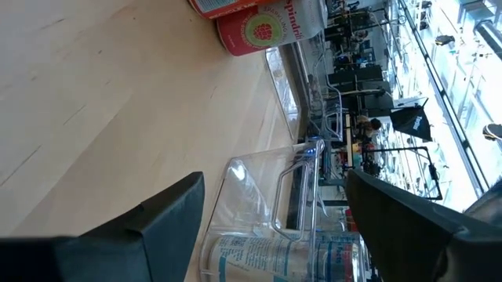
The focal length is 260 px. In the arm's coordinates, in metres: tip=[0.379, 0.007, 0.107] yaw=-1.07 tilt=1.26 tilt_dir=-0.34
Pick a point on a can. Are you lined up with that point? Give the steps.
Can: at (285, 22)
Going straight down, the gripper lands at: (95, 193)
Gap right in the picture ≈ 0.106 m
Gap up in the picture ≈ 0.186 m
Picture right, in the arm's axes = (cos(yaw), sin(yaw)) = (cos(-1.07), sin(-1.07)) = (0.480, -0.877)
Picture up, in the arm's axes = (-sin(yaw), cos(yaw)) = (0.877, 0.480)
Move = gap right * picture right + gap up * picture up = 0.106 * (0.480, -0.877) + 0.186 * (0.877, 0.480) = (0.214, -0.004) m
Goal = tip + move = (0.379, 0.007) + (0.214, -0.004) = (0.593, 0.003) m
Length of the move = sqrt(0.214^2 + (-0.004)^2) = 0.214 m
Lined up (within 0.02 m)? 0.214 >= 0.02, so no
